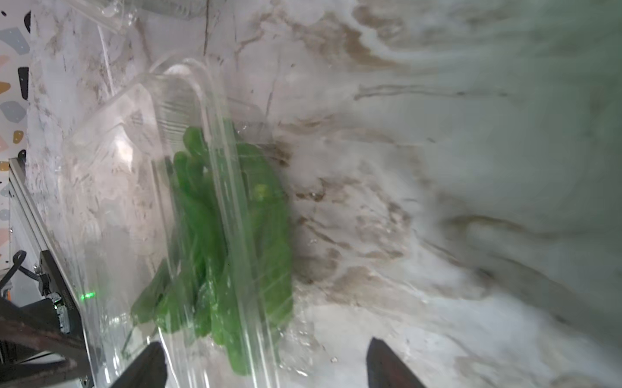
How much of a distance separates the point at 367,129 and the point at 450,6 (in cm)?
4.9

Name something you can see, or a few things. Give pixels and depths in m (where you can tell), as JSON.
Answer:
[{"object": "box", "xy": [118, 167], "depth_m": 0.251}, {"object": "peppers", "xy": [231, 239]}]

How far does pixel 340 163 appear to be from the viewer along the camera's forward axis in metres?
0.142

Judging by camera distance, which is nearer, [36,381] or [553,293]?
[553,293]

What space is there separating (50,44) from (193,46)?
0.899ft

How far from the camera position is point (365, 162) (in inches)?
5.33

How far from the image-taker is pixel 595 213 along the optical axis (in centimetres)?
10.4

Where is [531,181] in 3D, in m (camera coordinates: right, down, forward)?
(0.072, -0.004, 0.110)

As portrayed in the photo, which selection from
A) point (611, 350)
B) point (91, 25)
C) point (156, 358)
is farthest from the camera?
point (91, 25)

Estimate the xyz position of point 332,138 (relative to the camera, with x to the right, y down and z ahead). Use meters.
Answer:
(0.009, -0.025, 0.142)

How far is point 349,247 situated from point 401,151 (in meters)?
0.048

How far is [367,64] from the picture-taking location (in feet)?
0.426

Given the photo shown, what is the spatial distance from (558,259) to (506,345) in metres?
0.035

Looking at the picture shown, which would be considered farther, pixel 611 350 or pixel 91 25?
pixel 91 25

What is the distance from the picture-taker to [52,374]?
0.472ft

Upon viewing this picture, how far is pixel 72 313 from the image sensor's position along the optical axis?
1.132ft

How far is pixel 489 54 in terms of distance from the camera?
0.110m

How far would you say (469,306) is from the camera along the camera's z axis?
123 millimetres
